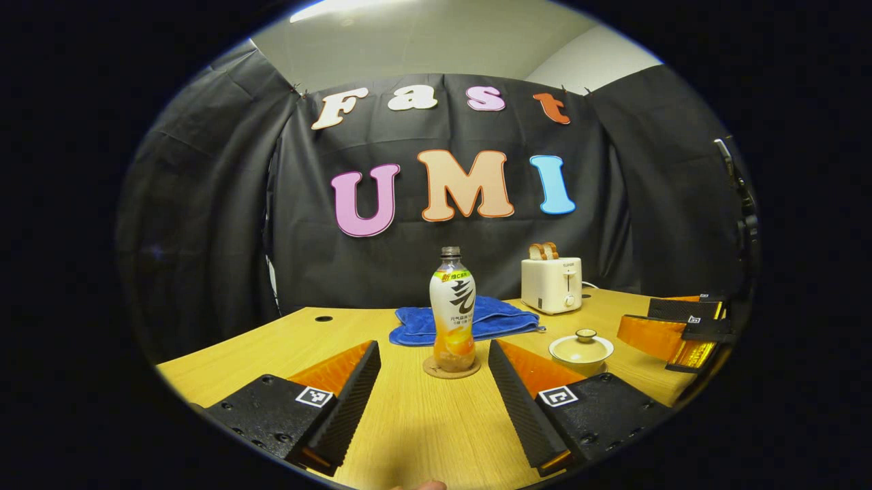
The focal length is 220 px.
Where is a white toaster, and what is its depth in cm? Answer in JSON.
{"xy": [549, 276], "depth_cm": 50.7}
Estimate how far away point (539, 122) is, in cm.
82.4
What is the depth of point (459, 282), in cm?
25.9
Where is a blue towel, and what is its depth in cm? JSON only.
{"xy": [501, 320], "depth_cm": 43.6}
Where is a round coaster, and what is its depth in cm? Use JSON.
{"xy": [431, 368], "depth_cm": 28.0}
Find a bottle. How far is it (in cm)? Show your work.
Location: (452, 283)
Opposite edges: (432, 309), (473, 309)
Apparent span = 473 − 432 = 41 px
Real span ≈ 5.2 cm
Distance from the camera = focal length × real span ÷ apparent span = 220 × 5.2 ÷ 41 = 27.9 cm
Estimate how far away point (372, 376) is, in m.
0.114
